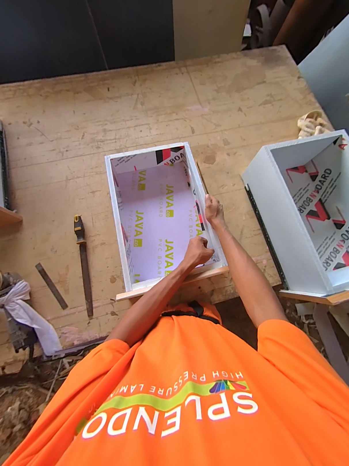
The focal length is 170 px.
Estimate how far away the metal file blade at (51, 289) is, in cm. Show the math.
Edges: (37, 264), (66, 309)
True size ≈ 19.2 cm
Size in pixels = √((66 - 37)² + (309 - 264)²) = 54 px
Distance from the camera = focal length × true size / size in pixels = 170 × 19.2 / 54 = 60.4 cm
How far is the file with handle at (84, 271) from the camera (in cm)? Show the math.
Edges: (77, 214), (93, 315)
True size ≈ 37.0 cm
Size in pixels = √((93 - 77)² + (315 - 214)²) = 102 px
Distance from the camera = focal length × true size / size in pixels = 170 × 37.0 / 102 = 61.7 cm
